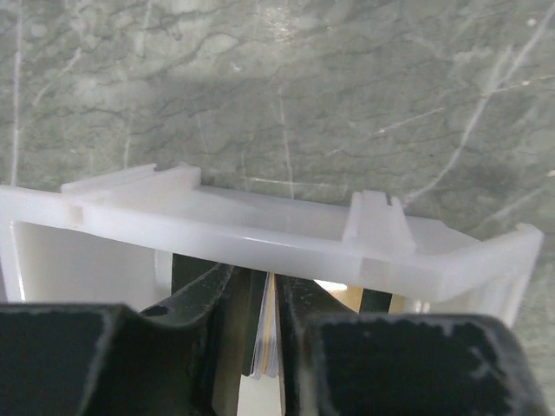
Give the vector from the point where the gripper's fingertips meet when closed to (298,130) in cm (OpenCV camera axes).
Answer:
(0.9, -5.6, 0.8)

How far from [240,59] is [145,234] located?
0.319 feet

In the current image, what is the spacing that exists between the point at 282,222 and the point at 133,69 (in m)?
0.115

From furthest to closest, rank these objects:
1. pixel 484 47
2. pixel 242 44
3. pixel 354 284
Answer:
pixel 242 44
pixel 484 47
pixel 354 284

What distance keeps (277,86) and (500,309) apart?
125mm

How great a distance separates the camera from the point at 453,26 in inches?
5.17

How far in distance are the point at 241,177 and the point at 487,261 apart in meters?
0.113

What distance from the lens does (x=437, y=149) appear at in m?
0.144

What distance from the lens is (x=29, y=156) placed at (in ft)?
0.662

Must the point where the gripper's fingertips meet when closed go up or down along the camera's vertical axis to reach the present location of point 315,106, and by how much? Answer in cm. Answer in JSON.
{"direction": "up", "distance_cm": 6.6}

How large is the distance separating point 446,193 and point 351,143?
0.047 metres

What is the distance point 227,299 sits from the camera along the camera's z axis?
0.086 m

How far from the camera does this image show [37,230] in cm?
11.5

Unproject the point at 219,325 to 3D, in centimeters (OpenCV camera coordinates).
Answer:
(-1.2, 2.5, 7.4)

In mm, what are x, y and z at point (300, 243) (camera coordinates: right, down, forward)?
(6, 9, 89)

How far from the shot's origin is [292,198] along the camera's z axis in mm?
167

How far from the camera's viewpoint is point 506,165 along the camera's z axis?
0.456ft

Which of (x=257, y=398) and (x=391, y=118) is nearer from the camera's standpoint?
(x=391, y=118)

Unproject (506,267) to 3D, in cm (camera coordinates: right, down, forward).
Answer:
(7.0, 1.7, 10.2)

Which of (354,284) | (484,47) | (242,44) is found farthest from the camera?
(242,44)

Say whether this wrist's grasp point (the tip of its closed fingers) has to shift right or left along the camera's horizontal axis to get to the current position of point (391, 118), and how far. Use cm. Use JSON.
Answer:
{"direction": "right", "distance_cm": 4.8}

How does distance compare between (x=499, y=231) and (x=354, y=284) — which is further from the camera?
(x=499, y=231)

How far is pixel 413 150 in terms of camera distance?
5.78 inches

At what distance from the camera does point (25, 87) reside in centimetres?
19.0

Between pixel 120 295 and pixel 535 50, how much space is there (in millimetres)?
207

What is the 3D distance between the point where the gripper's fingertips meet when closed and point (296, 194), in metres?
0.032

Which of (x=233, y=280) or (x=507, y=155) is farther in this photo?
(x=507, y=155)
